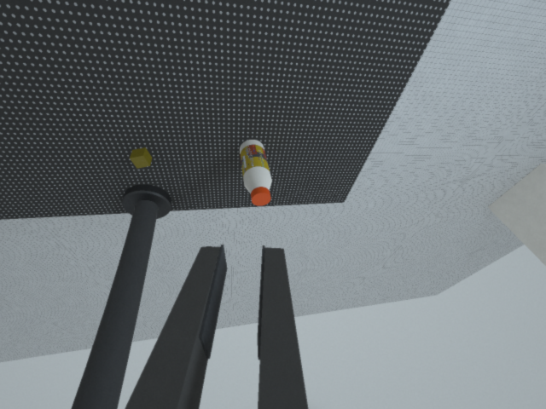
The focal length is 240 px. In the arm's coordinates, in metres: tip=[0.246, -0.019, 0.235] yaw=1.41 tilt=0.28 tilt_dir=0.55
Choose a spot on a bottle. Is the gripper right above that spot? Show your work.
Bottle: at (256, 171)
Where the gripper would land: (219, 28)
Offset right in the picture ≈ 0.030 m
Offset up in the picture ≈ -0.166 m
Picture right, in the arm's axes = (cos(yaw), sin(yaw)) = (cos(1.41), sin(1.41)) = (0.160, 0.987)
Picture up, in the arm's axes = (-sin(yaw), cos(yaw)) = (-0.987, 0.160)
Move = offset right · picture right + offset up · picture up = 0.030 · (0.160, 0.987) + (-0.166) · (-0.987, 0.160) = (0.169, 0.003) m
Goal = tip + move = (0.246, -0.019) + (0.169, 0.003) = (0.415, -0.016) m
Length of the move = √(0.169² + 0.003²) = 0.169 m
Lined up (within 0.02 m)? 0.169 ≥ 0.02, so no
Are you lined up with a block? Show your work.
Block: at (141, 158)
Where the gripper would land: (219, 28)
Offset right in the picture ≈ -0.153 m
Offset up in the picture ≈ -0.169 m
Picture right, in the arm's axes = (cos(yaw), sin(yaw)) = (cos(1.41), sin(1.41)) = (0.160, 0.987)
Picture up, in the arm's axes = (-sin(yaw), cos(yaw)) = (-0.987, 0.160)
Move = offset right · picture right + offset up · picture up = -0.153 · (0.160, 0.987) + (-0.169) · (-0.987, 0.160) = (0.142, -0.178) m
Goal = tip + move = (0.246, -0.019) + (0.142, -0.178) = (0.388, -0.197) m
Length of the move = √(0.142² + (-0.178)²) = 0.228 m
Lined up (within 0.02 m)? 0.228 ≥ 0.02, so no
